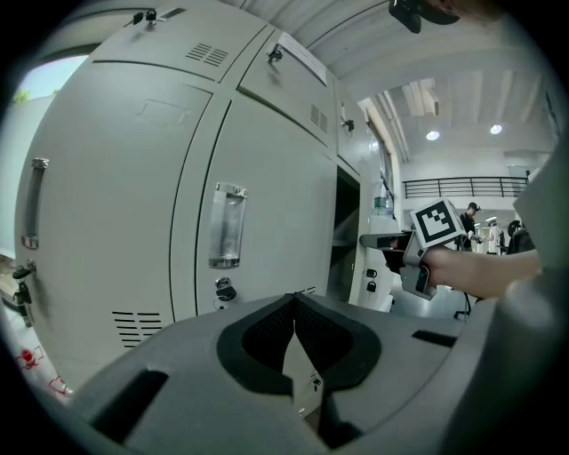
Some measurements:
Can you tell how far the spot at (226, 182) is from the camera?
Approx. 16.3 centimetres
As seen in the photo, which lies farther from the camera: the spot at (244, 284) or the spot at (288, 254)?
The spot at (288, 254)
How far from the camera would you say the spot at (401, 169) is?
Approx. 449.0 centimetres
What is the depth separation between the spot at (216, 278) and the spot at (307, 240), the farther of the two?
Approx. 10.8 centimetres
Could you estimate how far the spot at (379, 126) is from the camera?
Approx. 322.7 centimetres
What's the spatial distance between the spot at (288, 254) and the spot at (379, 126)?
Approx. 537.3 centimetres
